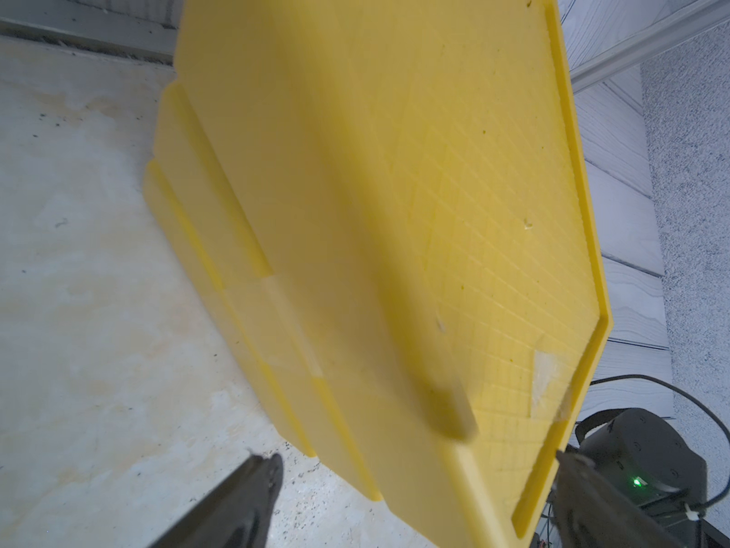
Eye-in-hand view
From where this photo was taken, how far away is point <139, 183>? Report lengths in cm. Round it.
24
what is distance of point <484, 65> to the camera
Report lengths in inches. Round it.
5
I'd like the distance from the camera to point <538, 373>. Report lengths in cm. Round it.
14
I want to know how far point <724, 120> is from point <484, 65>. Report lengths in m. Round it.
0.56
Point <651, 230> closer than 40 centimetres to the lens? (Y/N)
N
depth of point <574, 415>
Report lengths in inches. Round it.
6
